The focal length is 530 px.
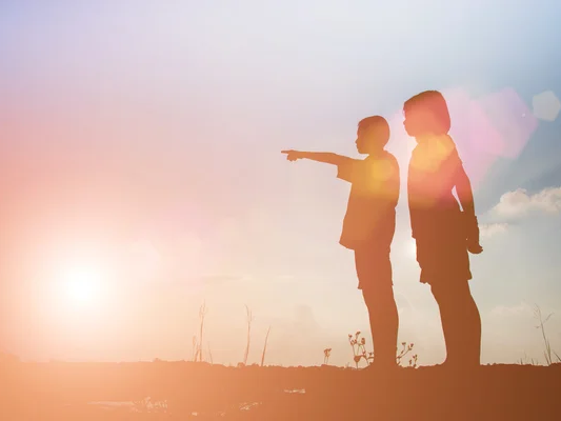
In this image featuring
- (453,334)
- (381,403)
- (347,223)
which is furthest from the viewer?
(347,223)

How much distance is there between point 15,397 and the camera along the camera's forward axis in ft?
15.1

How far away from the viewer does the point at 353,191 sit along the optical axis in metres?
5.87

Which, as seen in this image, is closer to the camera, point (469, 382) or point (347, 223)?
point (469, 382)

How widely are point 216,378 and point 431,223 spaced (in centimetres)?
250

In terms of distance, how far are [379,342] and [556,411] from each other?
1945mm

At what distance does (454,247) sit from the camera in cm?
496

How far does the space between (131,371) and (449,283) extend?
3325 mm

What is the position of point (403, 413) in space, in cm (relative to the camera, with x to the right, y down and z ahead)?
(86, 141, 368)

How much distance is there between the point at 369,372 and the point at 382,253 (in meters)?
1.35

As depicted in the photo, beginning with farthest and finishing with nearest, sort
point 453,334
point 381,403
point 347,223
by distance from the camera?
1. point 347,223
2. point 453,334
3. point 381,403

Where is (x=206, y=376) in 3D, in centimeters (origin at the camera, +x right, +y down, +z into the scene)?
(-70, 157, 501)

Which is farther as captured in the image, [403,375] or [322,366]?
[322,366]

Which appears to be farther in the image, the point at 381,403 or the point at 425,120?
the point at 425,120

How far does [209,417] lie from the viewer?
388 centimetres

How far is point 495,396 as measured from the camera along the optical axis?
12.5ft

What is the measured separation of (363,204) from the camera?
18.8 ft

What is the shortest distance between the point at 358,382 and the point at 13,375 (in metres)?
3.63

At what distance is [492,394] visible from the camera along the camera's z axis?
3.83 meters

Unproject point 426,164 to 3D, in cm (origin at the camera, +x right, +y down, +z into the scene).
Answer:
(144, -45, 523)

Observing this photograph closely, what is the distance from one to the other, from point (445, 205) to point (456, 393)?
185 cm

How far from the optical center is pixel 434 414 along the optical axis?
143 inches

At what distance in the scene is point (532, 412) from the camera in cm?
355
